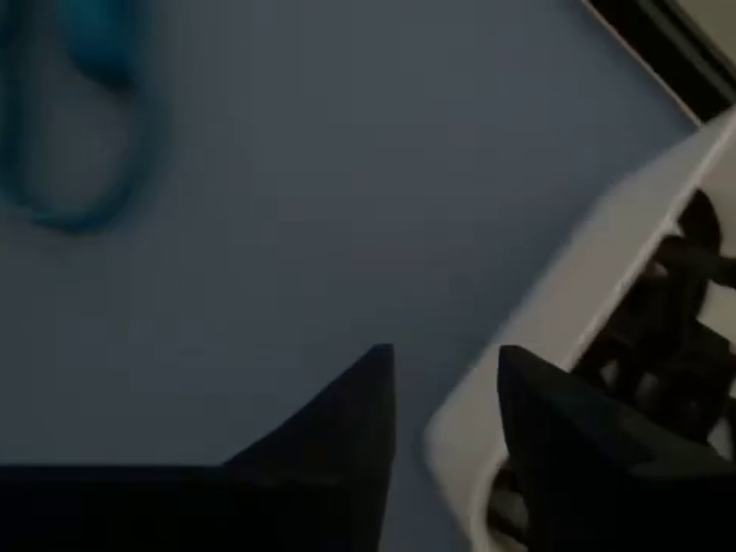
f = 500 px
**By what amount is pixel x=644, y=37 deeper than pixel x=327, y=318 (m)? No need to be exact.**
0.04 m

**Could you figure out which of pixel x=482, y=166 and pixel x=657, y=443 is farther away?**
Pixel x=482, y=166

**how far away is pixel x=281, y=62 from the camera in this shot
Report lengths in m. No need to be exact.**
0.22 m

**Depth to pixel x=436, y=417, please. Report lengths in m. No need to be exact.**
0.21 m

